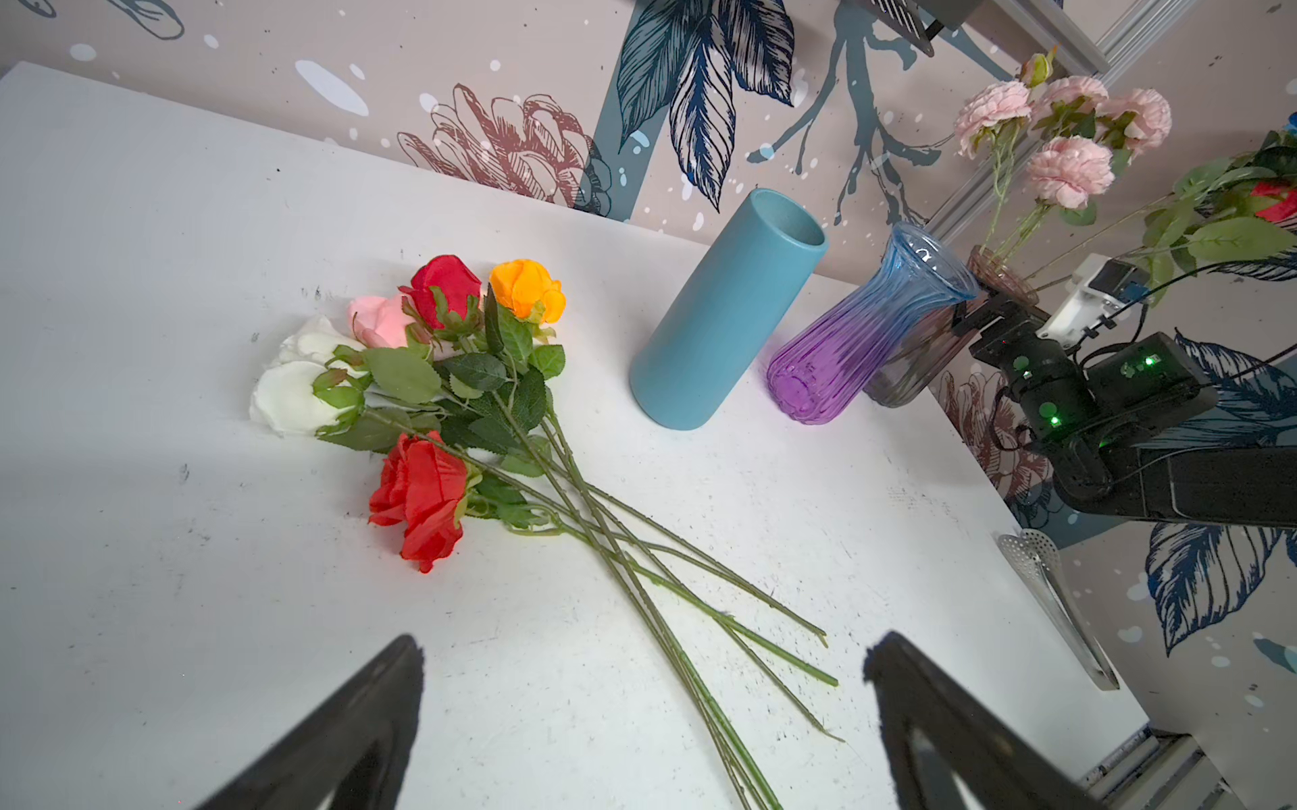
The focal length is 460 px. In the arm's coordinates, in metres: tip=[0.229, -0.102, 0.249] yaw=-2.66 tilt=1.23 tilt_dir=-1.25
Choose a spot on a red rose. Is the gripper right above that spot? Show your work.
Red rose: at (425, 476)
Going straight down, the gripper lands at: (463, 769)
Gap right in the picture ≈ -0.064 m
Gap up in the picture ≈ 0.133 m
Picture right, in the arm's axes = (cos(yaw), sin(yaw)) = (cos(-2.66), sin(-2.66)) = (-0.886, -0.463)
Picture up, in the arm's axes = (-sin(yaw), cos(yaw)) = (0.463, -0.886)
Move = gap right × picture right + gap up × picture up = -0.064 × (-0.886, -0.463) + 0.133 × (0.463, -0.886) = (0.118, -0.088) m
New position = tip + move = (0.229, -0.102) + (0.118, -0.088) = (0.347, -0.190) m
Distance to move = √(0.118² + (-0.088)²) = 0.147 m
Lined up (within 0.02 m)? 0.147 ≥ 0.02, so no
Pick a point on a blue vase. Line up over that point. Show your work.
Blue vase: at (727, 310)
Going straight down, the gripper lands at: (463, 769)
Gap right in the picture ≈ 0.118 m
Gap up in the picture ≈ 0.268 m
Picture right, in the arm's axes = (cos(yaw), sin(yaw)) = (cos(-2.66), sin(-2.66)) = (-0.886, -0.463)
Picture up, in the arm's axes = (-sin(yaw), cos(yaw)) = (0.463, -0.886)
Move = gap right × picture right + gap up × picture up = 0.118 × (-0.886, -0.463) + 0.268 × (0.463, -0.886) = (0.020, -0.292) m
New position = tip + move = (0.229, -0.102) + (0.020, -0.292) = (0.249, -0.394) m
Distance to move = √(0.020² + (-0.292)²) = 0.293 m
Lined up before moving (within 0.02 m)? 0.293 ≥ 0.02, so no
